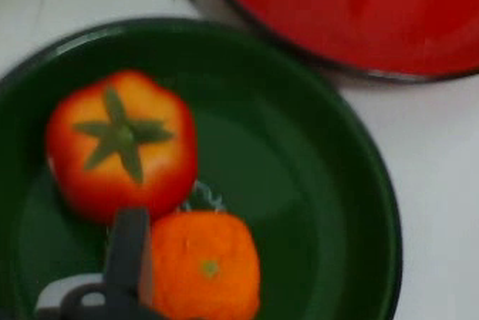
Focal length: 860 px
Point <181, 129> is 2.1 inches above the table.
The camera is 16.4 inches above the table.
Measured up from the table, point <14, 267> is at 0.0 inches.
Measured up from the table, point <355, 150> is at 1.0 inches.
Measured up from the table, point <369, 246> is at 0.7 inches.
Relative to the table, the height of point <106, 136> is 2.3 inches.
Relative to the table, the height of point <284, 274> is 0.0 inches.
